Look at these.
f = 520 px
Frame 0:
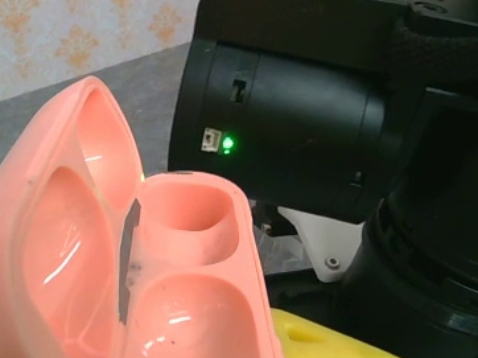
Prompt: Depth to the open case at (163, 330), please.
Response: That's 6.8 cm.

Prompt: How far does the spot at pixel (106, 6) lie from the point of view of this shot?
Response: Roughly 60.3 cm.

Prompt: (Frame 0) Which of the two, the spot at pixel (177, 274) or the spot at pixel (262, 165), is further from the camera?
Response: the spot at pixel (262, 165)

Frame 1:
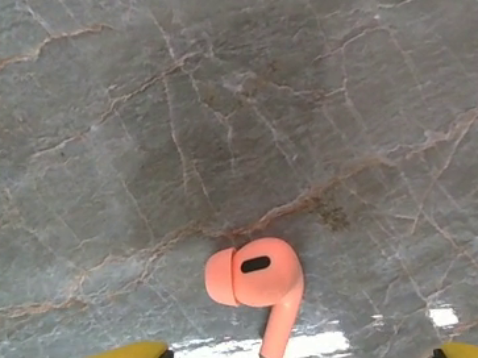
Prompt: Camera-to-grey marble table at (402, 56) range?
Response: That's 11.4 cm.

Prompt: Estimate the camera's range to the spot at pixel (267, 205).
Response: Looks like 12.3 cm.

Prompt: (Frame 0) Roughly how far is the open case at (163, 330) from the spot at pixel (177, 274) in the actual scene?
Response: Roughly 0.8 cm.

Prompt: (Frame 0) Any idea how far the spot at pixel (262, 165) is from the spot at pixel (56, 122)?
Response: About 7.5 cm, straight-line.

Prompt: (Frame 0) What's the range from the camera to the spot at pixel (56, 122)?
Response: I'd estimate 6.8 cm.

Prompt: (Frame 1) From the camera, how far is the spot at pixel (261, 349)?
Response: I'd estimate 12.6 cm.

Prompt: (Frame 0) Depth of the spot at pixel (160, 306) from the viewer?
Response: Depth: 7.0 cm.

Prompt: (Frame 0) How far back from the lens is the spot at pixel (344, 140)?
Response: I'd say 13.2 cm.

